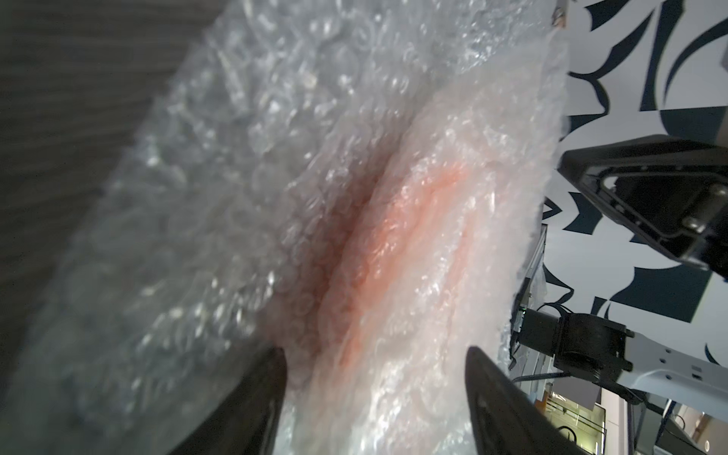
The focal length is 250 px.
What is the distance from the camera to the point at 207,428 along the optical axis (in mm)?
61

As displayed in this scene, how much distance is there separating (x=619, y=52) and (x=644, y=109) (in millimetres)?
113

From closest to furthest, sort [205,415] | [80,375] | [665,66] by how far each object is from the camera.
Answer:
1. [80,375]
2. [205,415]
3. [665,66]

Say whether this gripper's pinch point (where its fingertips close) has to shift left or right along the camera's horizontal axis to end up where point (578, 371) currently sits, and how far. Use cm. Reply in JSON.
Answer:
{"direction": "right", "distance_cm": 30.6}

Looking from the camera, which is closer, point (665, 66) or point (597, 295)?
point (665, 66)

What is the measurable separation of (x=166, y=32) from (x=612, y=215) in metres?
0.238

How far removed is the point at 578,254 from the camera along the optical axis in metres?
0.645

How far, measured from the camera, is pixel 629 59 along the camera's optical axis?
479mm

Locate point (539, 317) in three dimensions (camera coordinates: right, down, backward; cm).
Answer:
(30.1, 15.5, -44.0)

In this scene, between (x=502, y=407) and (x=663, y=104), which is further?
(x=663, y=104)

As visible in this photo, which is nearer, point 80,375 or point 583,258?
point 80,375

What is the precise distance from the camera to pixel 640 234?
0.163 meters

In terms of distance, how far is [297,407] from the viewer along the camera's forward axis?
0.102 m

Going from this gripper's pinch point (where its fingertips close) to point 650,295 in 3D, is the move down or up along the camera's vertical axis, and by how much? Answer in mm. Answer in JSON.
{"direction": "down", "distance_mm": 107}

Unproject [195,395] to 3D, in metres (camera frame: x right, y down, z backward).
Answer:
(-0.050, 0.048, -0.074)

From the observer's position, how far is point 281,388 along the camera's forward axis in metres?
0.092

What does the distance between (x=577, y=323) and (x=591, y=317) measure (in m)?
0.024

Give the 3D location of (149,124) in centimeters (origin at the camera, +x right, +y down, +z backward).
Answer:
(-5.0, -2.1, -5.9)

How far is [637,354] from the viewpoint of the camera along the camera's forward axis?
357 mm

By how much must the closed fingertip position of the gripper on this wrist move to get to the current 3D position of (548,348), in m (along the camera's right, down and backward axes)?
(0.286, 0.137, -0.305)

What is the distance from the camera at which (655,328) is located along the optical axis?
595mm

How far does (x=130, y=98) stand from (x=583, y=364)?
1.745ft

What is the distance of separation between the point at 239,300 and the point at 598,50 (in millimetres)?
737

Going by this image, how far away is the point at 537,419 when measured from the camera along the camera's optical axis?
0.206ft

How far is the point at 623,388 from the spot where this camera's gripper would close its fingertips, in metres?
0.466

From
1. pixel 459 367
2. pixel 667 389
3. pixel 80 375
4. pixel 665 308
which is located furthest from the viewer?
pixel 665 308
